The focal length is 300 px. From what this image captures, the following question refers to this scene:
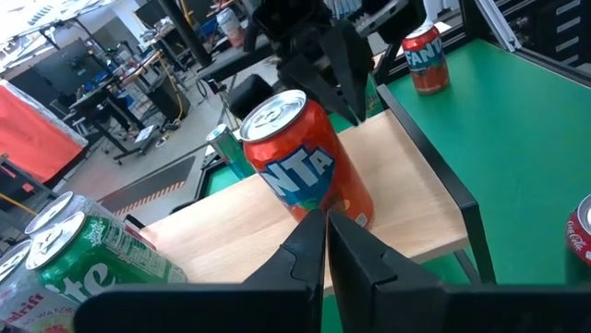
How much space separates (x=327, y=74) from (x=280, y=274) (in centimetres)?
21.7

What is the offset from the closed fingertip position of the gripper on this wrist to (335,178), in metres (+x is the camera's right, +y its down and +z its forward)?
(0.016, -0.013, 0.096)

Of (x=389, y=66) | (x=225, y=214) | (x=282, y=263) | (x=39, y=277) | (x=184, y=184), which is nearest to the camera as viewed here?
(x=282, y=263)

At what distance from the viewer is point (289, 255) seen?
0.069 metres

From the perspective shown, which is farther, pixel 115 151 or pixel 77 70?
pixel 115 151

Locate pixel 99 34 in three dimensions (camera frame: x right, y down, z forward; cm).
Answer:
(-286.3, -193.6, 425.6)

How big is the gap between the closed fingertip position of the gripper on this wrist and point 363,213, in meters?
0.133

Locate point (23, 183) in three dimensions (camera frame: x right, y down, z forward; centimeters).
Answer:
(-324.4, 16.8, 349.2)

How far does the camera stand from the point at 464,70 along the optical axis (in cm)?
59.0

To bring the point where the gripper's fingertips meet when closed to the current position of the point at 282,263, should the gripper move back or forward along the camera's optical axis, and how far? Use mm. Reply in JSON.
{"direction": "back", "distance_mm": 44}

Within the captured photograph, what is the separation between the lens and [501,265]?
0.318 metres

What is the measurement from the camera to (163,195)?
9.401ft

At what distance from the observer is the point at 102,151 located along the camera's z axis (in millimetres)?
4954

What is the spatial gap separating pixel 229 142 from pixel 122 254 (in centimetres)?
40.8

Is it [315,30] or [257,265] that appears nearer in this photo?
[315,30]

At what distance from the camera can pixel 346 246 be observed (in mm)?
76

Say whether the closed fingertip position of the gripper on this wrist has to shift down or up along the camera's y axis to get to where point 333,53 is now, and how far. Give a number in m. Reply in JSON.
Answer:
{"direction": "up", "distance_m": 0.110}

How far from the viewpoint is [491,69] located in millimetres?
552

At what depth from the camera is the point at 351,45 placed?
23.6 cm

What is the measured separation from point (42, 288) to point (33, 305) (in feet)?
0.055

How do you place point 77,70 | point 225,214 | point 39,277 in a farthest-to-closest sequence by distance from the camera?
1. point 77,70
2. point 225,214
3. point 39,277

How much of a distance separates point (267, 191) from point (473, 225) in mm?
224

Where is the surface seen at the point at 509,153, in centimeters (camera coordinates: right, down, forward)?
(29.3, -2.3, 41.2)

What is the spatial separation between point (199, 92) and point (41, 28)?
2.146 metres

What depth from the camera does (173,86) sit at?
4383 millimetres

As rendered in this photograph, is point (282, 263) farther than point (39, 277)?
No

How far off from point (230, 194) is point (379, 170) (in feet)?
0.659
